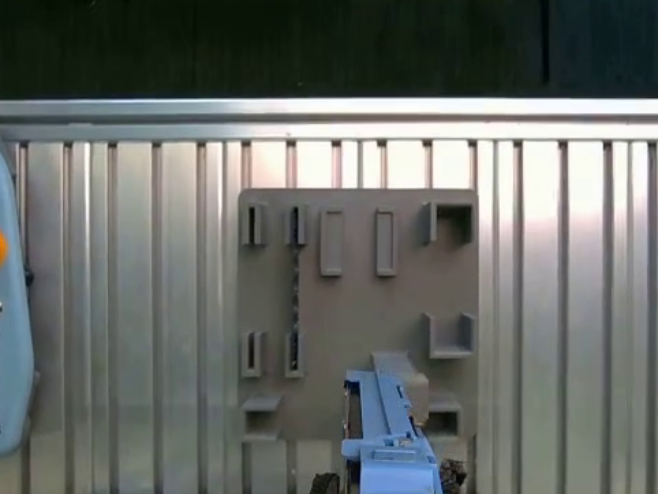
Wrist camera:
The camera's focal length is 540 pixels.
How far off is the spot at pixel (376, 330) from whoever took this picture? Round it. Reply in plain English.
The photo places the spot at pixel (376, 330) at a depth of 46cm.
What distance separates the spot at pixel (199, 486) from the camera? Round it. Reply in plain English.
From where the picture was taken, the spot at pixel (199, 486) is about 47cm away.
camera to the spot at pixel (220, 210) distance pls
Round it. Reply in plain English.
The estimated depth of the spot at pixel (220, 210) from the camera is 48cm.
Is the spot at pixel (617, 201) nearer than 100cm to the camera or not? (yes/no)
yes
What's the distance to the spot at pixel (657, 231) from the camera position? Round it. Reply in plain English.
The depth of the spot at pixel (657, 231) is 46cm.
